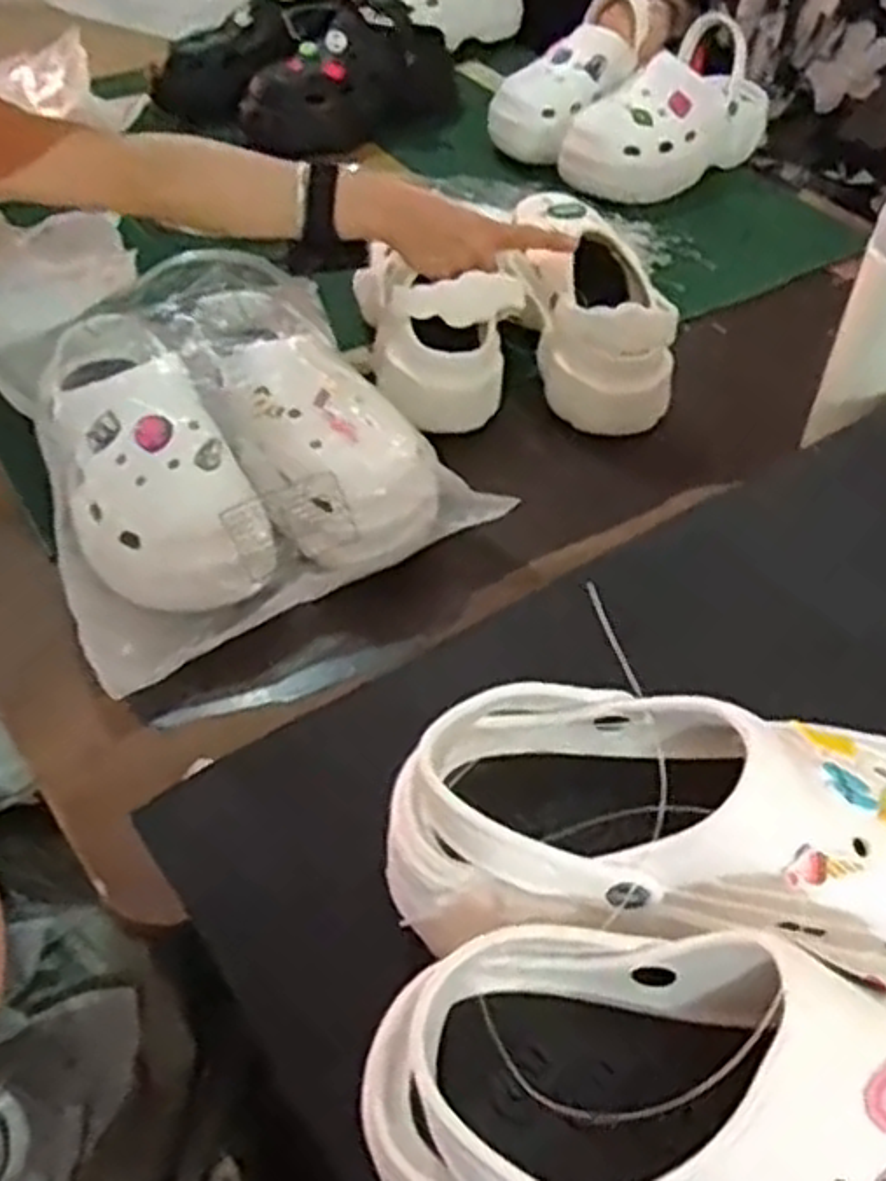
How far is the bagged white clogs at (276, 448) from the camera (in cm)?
79.2
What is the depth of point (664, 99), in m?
1.131
